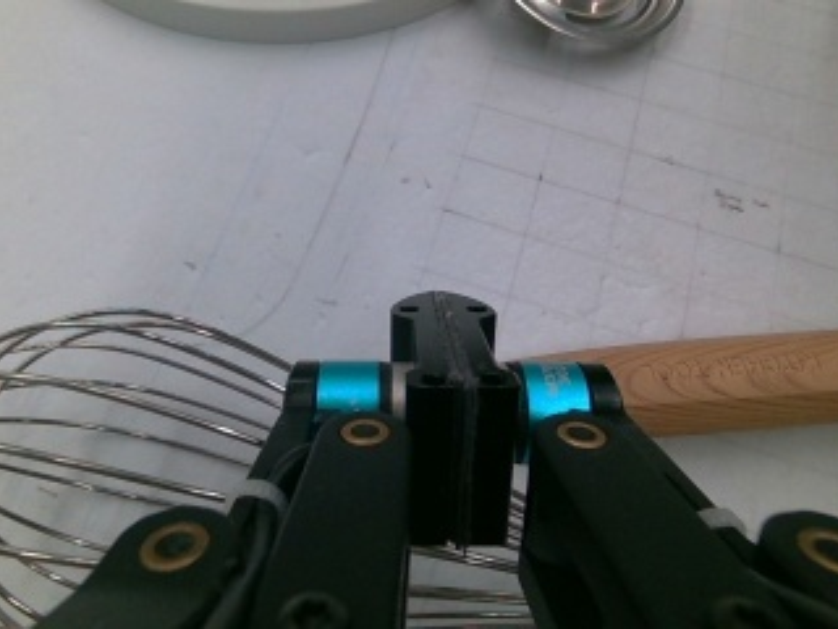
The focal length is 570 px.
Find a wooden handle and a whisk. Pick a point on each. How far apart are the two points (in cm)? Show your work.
Wooden handle: at (742, 383), depth: about 12.7 cm
Whisk: at (90, 425), depth: about 14.1 cm
Gap across the image: about 15.4 cm
Depth gap = 14.1 - 12.7 = 1.4 cm
Distance = sqrt(gap across the image^2 + depth gap^2) = sqrt(15.4^2 + 1.4^2) = 15.5 cm
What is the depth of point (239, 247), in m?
0.159
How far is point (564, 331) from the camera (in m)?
0.153
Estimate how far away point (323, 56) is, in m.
0.181
